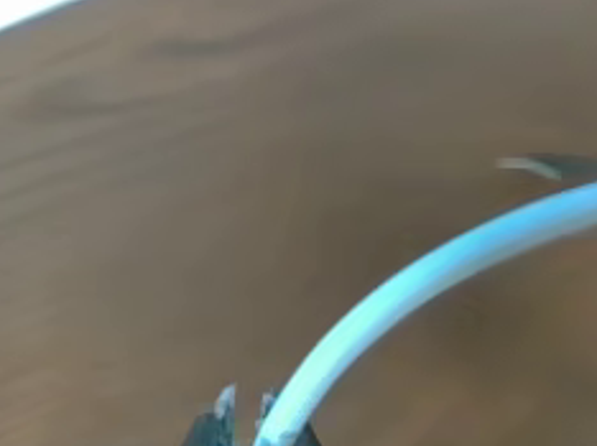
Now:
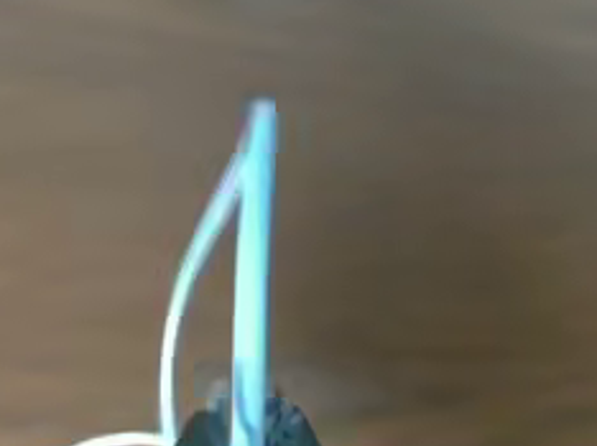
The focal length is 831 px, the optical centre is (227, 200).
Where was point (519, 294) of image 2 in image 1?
[288, 298]
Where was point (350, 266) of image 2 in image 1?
[133, 336]
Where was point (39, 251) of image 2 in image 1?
out of view
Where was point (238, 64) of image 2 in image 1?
out of view
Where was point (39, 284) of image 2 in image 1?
out of view
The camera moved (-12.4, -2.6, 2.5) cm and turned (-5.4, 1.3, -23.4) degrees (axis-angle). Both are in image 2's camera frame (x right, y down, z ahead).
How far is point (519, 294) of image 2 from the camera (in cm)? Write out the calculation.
Match in image 1: (288, 298)
Lens distortion: small
Without the rotation = (288, 298) rotated by (5.4, -1.3, 23.4) degrees = (241, 234)
Shift in x = 241 − 519 = -278 px
Pixels from centre = 241 − 227 = 14 px
Depth = (focal length × move right − pixels from centre × move ahead) / shift = (831 × (-12.4) − 14 × 2.5) / (-278) = (-10304.4 − 35) / (-278) = -10339.4 / (-278) = 37.2 cm
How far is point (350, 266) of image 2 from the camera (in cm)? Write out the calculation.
Match in image 1: (133, 336)
Lens distortion: small
Without the rotation = (133, 336) rotated by (5.4, -1.3, 23.4) degrees = (85, 207)
Shift in x = 85 − 350 = -265 px
Pixels from centre = 85 − 227 = -142 px
Depth = (focal length × move right − pixels from centre × move ahead) / shift = (831 × (-12.4) − (-142) × 2.5) / (-265) = (-10304.4 − (-355)) / (-265) = -9949.4 / (-265) = 37.5 cm
